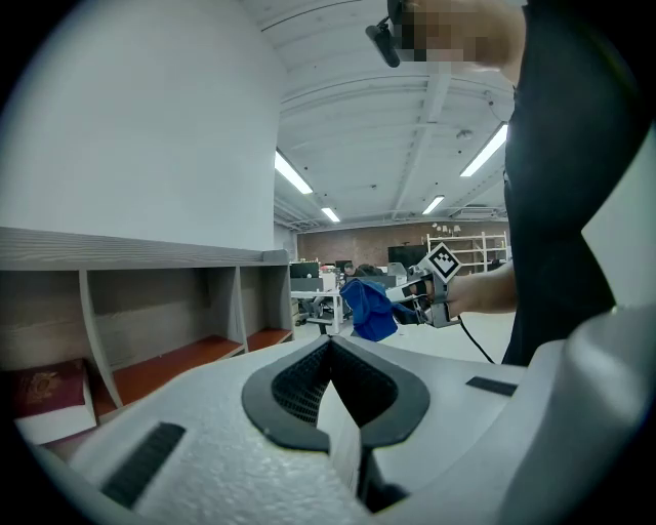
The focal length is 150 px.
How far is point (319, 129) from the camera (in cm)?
162.2
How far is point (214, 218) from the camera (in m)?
0.42
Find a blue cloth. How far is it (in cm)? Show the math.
Pixel: (374, 323)
Opposite edges: (352, 315), (388, 301)
Apparent size = sqrt((388 - 352)**2 + (315 - 301)**2) = 39 px
Physical size ~ 7.2 cm
Distance from the camera = focal length * physical size / apparent size = 150 * 7.2 / 39 = 27.7 cm
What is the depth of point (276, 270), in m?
0.61
